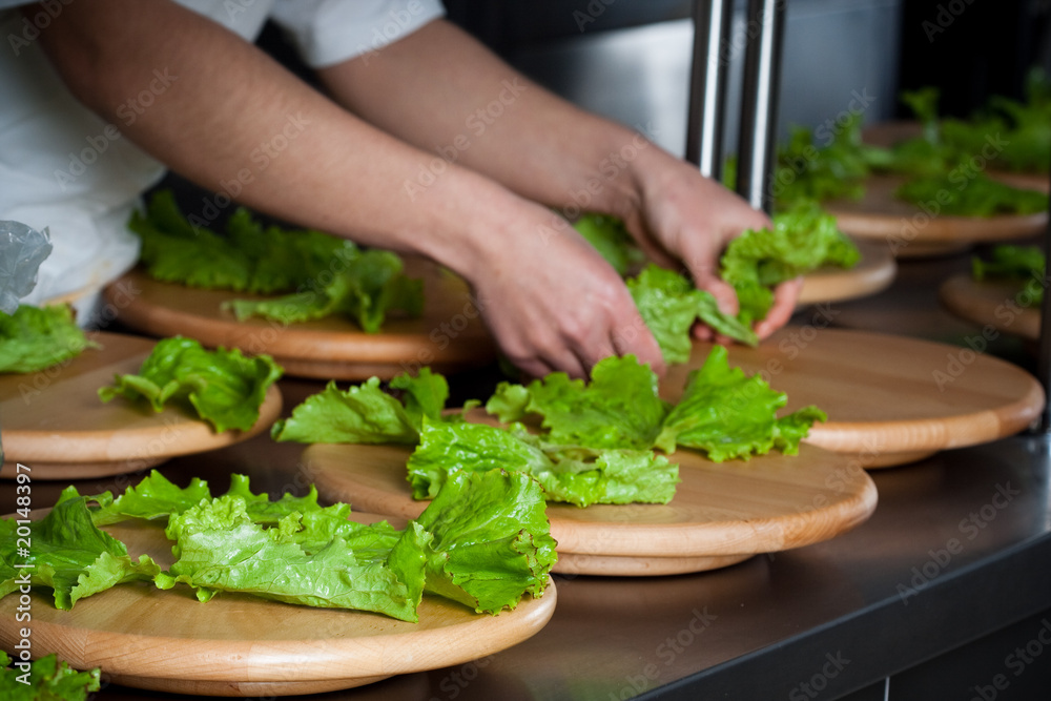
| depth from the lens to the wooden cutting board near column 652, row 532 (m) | 1.0 |
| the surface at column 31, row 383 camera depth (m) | 1.2 |
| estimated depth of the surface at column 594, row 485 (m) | 1.1 |
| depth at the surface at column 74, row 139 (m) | 1.4 |
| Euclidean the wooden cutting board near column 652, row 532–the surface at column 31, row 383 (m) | 0.4 |
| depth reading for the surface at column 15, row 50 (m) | 1.3 |
